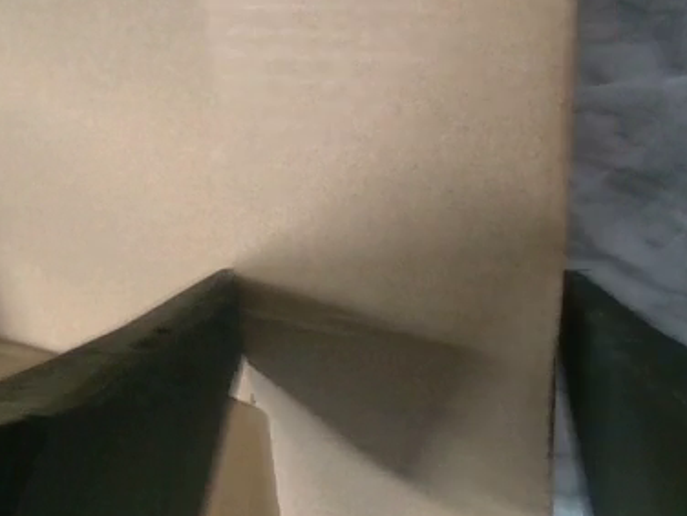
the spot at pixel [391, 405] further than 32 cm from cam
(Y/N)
N.
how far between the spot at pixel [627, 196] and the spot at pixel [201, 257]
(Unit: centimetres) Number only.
13.6
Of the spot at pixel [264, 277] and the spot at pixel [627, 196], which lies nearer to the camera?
spot at pixel [264, 277]
